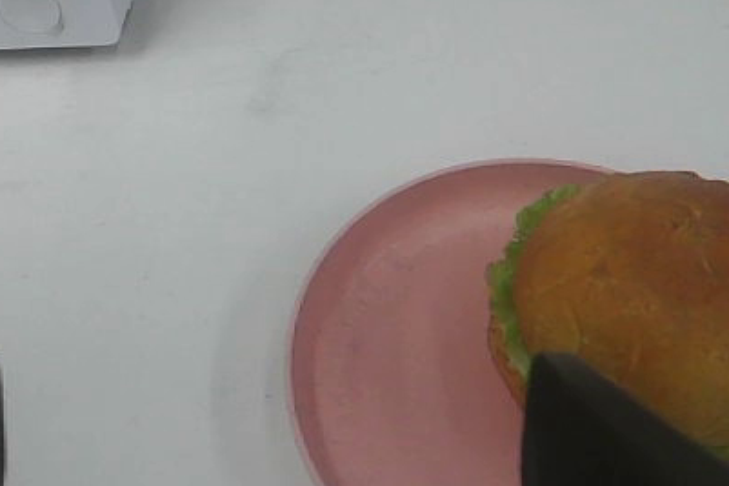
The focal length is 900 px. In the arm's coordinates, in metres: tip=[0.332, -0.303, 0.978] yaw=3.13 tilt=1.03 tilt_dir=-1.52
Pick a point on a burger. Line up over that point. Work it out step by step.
Burger: at (675, 295)
Where the gripper would land: below the image
Offset right in the image: about 0.120 m
Offset up in the image: about 0.098 m
Image right, in the arm's axes = (cos(yaw), sin(yaw)) = (cos(3.13), sin(3.13)) = (-1.000, 0.012)
Image up, in the arm's axes = (-sin(yaw), cos(yaw)) = (-0.012, -1.000)
Move = offset right * image right + offset up * image up = 0.120 * (-1.000, 0.012) + 0.098 * (-0.012, -1.000) = (-0.121, -0.097) m
New position = tip + move = (0.332, -0.303) + (-0.121, -0.097) = (0.211, -0.400) m
Distance to move = sqrt((-0.121)^2 + (-0.097)^2) = 0.155 m
Already lined up (within 0.02 m)? 0.155 >= 0.02, so no
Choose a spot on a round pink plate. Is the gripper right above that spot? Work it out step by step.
Round pink plate: at (402, 395)
Where the gripper would land: below the image
Offset right in the image: about 0.040 m
Offset up in the image: about 0.111 m
Image right, in the arm's axes = (cos(yaw), sin(yaw)) = (cos(3.13), sin(3.13)) = (-1.000, 0.012)
Image up, in the arm's axes = (-sin(yaw), cos(yaw)) = (-0.012, -1.000)
Move = offset right * image right + offset up * image up = 0.040 * (-1.000, 0.012) + 0.111 * (-0.012, -1.000) = (-0.041, -0.111) m
New position = tip + move = (0.332, -0.303) + (-0.041, -0.111) = (0.291, -0.414) m
Distance to move = sqrt((-0.041)^2 + (-0.111)^2) = 0.118 m
Lined up (within 0.02 m)? 0.118 >= 0.02, so no
